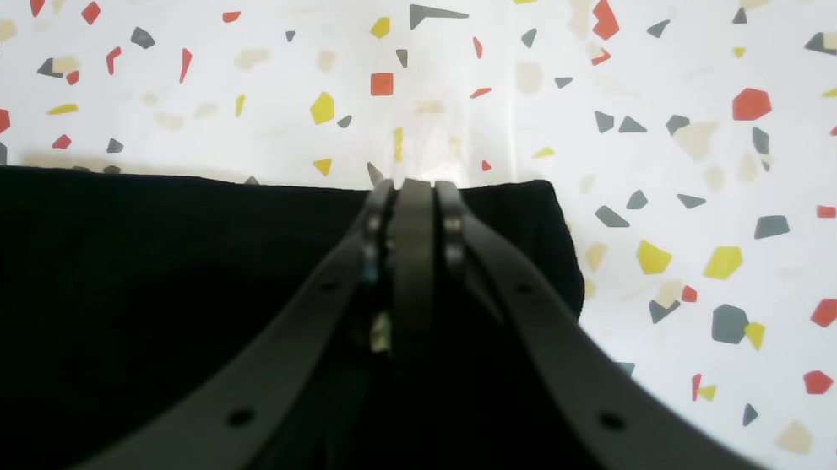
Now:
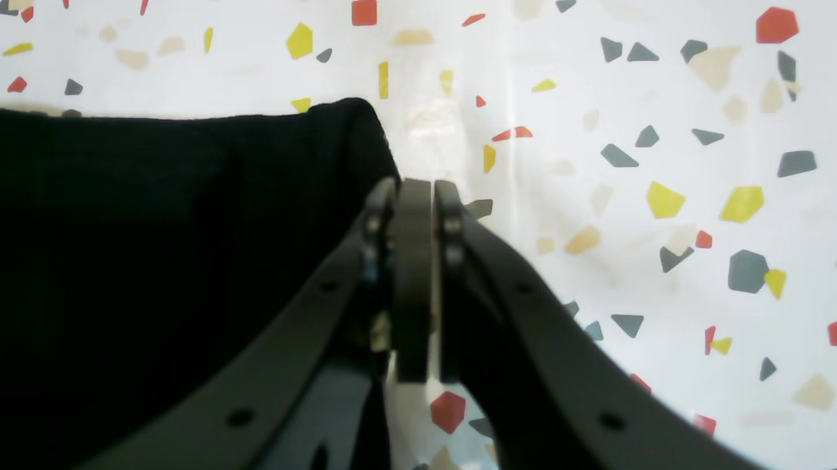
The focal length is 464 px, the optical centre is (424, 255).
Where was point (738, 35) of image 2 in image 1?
[717, 112]
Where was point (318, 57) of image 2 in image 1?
[339, 123]
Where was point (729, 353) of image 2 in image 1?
[714, 399]
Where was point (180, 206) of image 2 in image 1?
[213, 259]
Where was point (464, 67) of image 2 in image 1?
[471, 134]
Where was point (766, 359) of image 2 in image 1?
[748, 406]
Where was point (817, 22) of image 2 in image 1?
[791, 100]
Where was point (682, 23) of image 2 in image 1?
[667, 99]
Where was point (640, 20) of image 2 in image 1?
[630, 96]
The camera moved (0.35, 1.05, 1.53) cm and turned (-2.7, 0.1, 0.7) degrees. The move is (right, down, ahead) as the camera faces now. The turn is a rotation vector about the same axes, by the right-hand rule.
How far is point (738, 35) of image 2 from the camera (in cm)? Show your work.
Same point in image 1: (717, 112)
Lens distortion: small
Corrected for the turn = (717, 112) rotated by (2.7, -0.1, -0.7) degrees = (719, 84)
Shift in y = 84 - 35 = 49 px
Pixels from centre = 84 - 255 = -171 px
Depth = (focal length * move down - pixels from centre * move ahead) / shift = (464 * 1.05 - (-171) * 1.53) / 49 = (487.2 - (-261.63)) / 49 = 748.83 / 49 = 15.3 cm
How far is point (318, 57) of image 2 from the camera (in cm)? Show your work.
Same point in image 1: (339, 123)
Lens distortion: small
Corrected for the turn = (339, 123) rotated by (2.7, -0.1, -0.7) degrees = (335, 100)
Shift in y = 100 - 57 = 43 px
Pixels from centre = 100 - 255 = -155 px
Depth = (focal length * move down - pixels from centre * move ahead) / shift = (464 * 1.05 - (-155) * 1.53) / 43 = (487.2 - (-237.15)) / 43 = 724.35 / 43 = 16.8 cm
